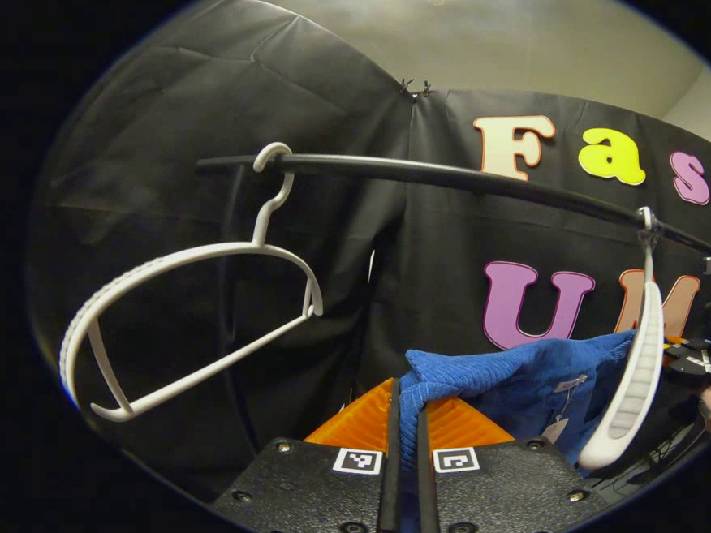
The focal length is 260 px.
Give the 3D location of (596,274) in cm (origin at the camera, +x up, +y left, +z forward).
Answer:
(-2.8, -59.6, 44.4)

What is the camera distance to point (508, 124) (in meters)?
0.627

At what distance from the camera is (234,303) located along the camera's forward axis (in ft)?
0.650

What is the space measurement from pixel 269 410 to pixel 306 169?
65.0 centimetres

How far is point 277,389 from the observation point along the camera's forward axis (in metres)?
0.575

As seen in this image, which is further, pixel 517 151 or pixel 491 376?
pixel 517 151

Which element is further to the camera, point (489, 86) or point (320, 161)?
point (489, 86)

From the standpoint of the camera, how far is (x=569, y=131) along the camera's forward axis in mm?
496

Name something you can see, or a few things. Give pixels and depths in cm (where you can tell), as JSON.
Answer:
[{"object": "blue ribbed garment", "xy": [514, 376]}, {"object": "black rail", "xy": [457, 179], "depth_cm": 15.7}, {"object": "paper tag", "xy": [555, 428]}, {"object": "empty white hanger", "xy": [197, 307]}]

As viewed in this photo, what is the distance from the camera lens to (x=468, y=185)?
0.513 feet

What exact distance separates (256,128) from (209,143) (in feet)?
0.383

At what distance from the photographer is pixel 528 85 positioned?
0.604 meters

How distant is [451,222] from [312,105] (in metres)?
0.550

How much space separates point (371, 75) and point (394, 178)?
0.830m

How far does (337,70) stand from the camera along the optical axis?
1.800ft

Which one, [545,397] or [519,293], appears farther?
[519,293]

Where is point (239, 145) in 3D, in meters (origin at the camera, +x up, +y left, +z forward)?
(0.253, 0.236, 0.411)

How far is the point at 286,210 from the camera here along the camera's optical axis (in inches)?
21.66
